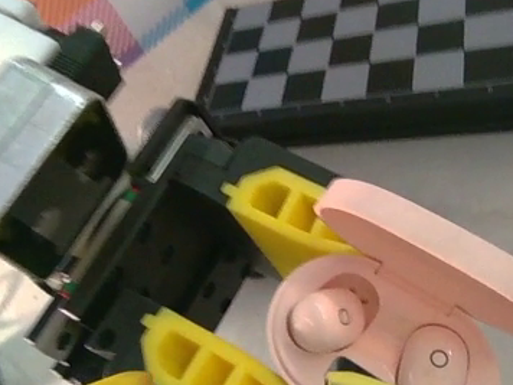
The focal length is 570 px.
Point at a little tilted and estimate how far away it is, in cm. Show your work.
Pixel: (322, 317)
Edges: (287, 325), (364, 318)
Span in pixels = sqrt((364 - 287)^2 + (325 - 318)^2) = 77 px
Physical span: about 1.9 cm
Depth = focal length * physical span / span in pixels = 570 * 1.9 / 77 = 14.1 cm
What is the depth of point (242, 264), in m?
0.22
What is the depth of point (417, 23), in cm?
51.2
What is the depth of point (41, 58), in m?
0.14
